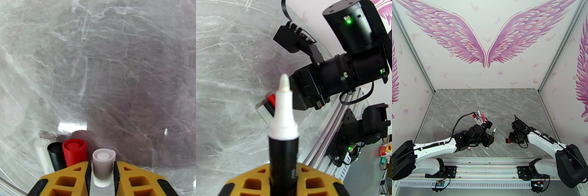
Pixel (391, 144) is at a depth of 49.6 centimeters.
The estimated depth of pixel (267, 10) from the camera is 38.3 centimeters.
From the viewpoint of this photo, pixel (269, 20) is 36.4 centimeters away.
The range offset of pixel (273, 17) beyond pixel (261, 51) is 8.6 centimeters.
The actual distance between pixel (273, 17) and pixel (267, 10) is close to 4.1 centimeters.
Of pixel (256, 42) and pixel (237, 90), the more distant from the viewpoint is pixel (256, 42).
